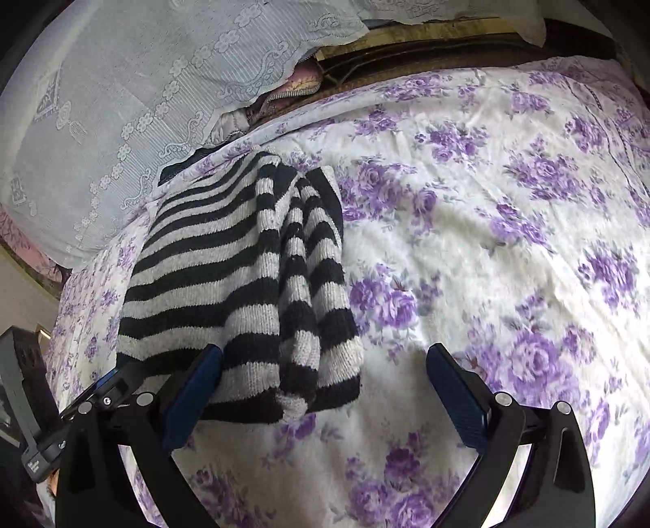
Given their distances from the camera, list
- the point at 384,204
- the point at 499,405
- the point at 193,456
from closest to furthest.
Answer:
the point at 499,405
the point at 193,456
the point at 384,204

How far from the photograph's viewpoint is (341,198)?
19.5 cm

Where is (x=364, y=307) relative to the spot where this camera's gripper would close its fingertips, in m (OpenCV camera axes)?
(0.019, -0.019, 0.008)

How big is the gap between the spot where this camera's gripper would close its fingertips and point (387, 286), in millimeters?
45

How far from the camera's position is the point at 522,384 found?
0.252 feet

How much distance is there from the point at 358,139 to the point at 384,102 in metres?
0.050

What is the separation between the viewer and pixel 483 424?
57mm

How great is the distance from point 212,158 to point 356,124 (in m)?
0.224

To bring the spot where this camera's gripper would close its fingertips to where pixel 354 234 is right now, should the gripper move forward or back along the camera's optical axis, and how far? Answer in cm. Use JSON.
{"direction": "forward", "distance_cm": 4.1}

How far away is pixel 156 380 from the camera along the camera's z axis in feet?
0.392

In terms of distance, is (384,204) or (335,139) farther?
(335,139)

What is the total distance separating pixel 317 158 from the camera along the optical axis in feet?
0.709

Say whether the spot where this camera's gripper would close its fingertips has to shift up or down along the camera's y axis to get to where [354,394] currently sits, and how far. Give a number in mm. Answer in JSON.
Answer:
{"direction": "down", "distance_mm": 19}

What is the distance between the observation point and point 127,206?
524 millimetres

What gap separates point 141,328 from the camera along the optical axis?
13.5 centimetres

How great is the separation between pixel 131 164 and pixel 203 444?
667 mm

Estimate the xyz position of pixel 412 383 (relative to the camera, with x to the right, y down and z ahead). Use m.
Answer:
(0.039, 0.049, 0.102)

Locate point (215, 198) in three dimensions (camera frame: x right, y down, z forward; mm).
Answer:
(-88, -61, 176)

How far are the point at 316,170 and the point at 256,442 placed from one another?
19.8 centimetres

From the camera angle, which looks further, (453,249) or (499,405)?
(453,249)

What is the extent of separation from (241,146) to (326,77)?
0.820ft

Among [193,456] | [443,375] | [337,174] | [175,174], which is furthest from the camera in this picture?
[175,174]

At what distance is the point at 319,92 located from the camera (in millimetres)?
382

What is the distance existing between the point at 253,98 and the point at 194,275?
40.4 cm

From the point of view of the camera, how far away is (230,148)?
0.291m

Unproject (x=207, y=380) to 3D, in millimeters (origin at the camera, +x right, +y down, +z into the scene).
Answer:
(-52, 45, 92)

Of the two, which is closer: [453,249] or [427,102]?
[453,249]
